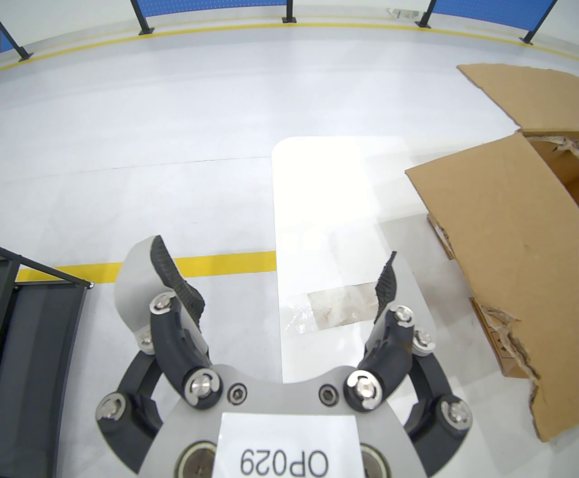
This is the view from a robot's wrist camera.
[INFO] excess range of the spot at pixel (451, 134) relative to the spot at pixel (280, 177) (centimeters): 104
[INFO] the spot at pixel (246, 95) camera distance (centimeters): 151
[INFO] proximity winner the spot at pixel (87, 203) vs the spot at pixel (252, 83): spot at pixel (87, 203)
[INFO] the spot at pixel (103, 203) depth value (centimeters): 111
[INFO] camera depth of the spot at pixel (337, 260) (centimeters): 30
